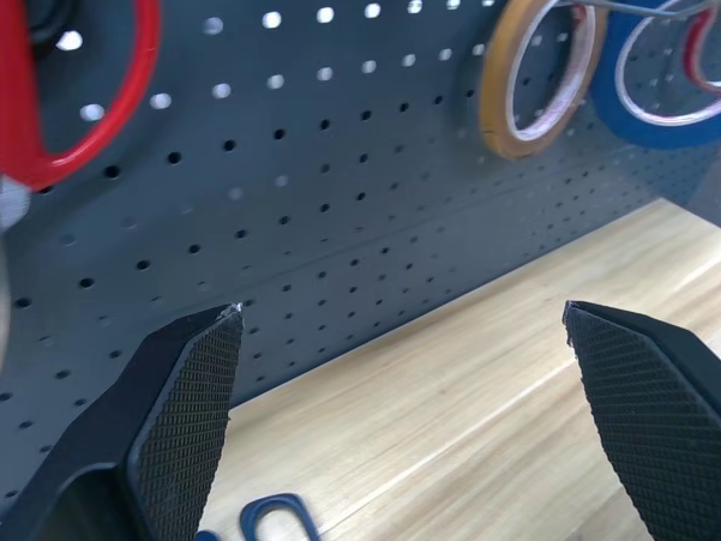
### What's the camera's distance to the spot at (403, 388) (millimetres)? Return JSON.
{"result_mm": 336}

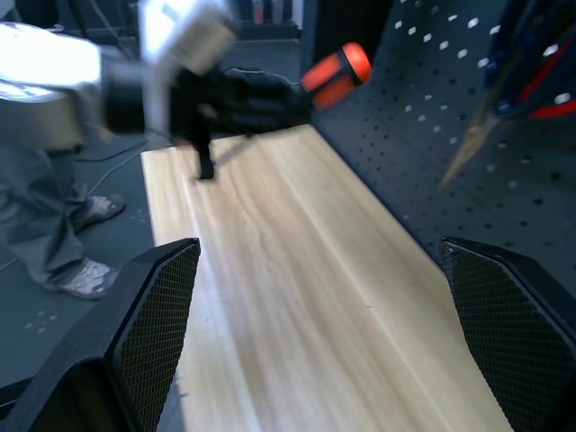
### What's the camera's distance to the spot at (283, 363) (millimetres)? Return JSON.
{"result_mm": 315}

